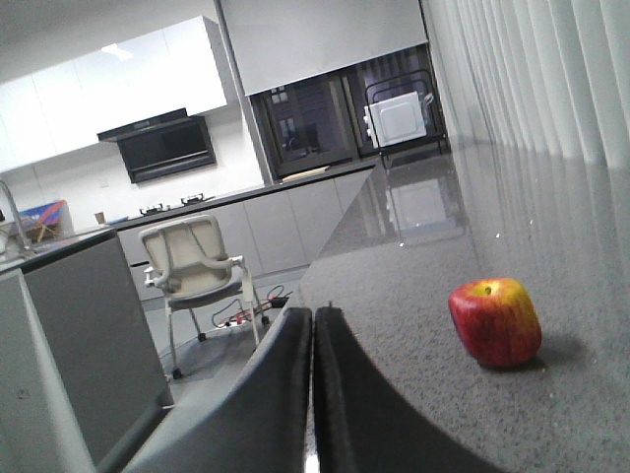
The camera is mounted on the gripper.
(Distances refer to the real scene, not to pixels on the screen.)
Query: From the spot at pixel (149, 439), how far is the spot at pixel (468, 406)? Tell me briefly.
Result: 2.22 meters or so.
Query: What distance is the spot at pixel (468, 406) from the camera at? Tell me briefly.
Result: Estimated at 0.36 meters.
Query: Need to know if the spot at pixel (555, 347) is further from the camera than the spot at pixel (210, 264). True or false?
Result: False
Query: The spot at pixel (106, 393) is how far from the camera? Tell me briefly.
Result: Somewhere near 2.05 meters.
Query: Give the 3D distance separating the spot at pixel (210, 264) and the spot at pixel (127, 449). Answer in a sentence.
Result: It's about 0.99 meters.
Query: Between the spot at pixel (149, 439) and the spot at pixel (214, 258), which is at greater depth? Answer in a sentence.
Result: The more distant is the spot at pixel (214, 258).
